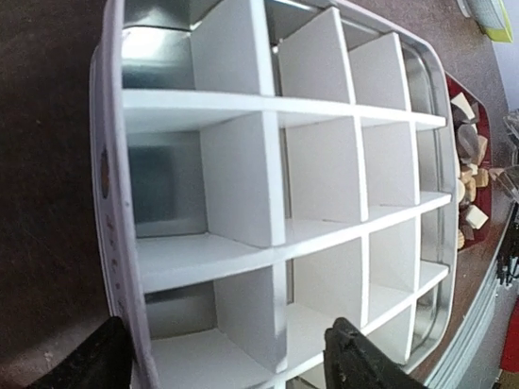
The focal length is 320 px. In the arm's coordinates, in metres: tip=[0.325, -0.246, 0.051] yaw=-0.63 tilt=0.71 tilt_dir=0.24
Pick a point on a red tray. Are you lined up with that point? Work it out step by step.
Red tray: at (484, 193)
Spot straight below the gripper: (183, 302)
Error right in the picture ≈ 0.383 m
Error up in the picture ≈ 0.049 m
Picture right, in the arm's axes = (cos(yaw), sin(yaw)) = (cos(-0.63), sin(-0.63)) = (0.808, -0.589)
Picture up, in the arm's axes = (-sin(yaw), cos(yaw)) = (0.589, 0.808)
Move = error right × picture right + error up × picture up = 0.383 × (0.808, -0.589) + 0.049 × (0.589, 0.808) = (0.338, -0.186) m
Target = tip + move = (0.325, -0.246) + (0.338, -0.186) = (0.663, -0.432) m
Distance to move = √(0.338² + (-0.186)²) = 0.386 m
Lined up (within 0.02 m)? 0.386 ≥ 0.02, so no
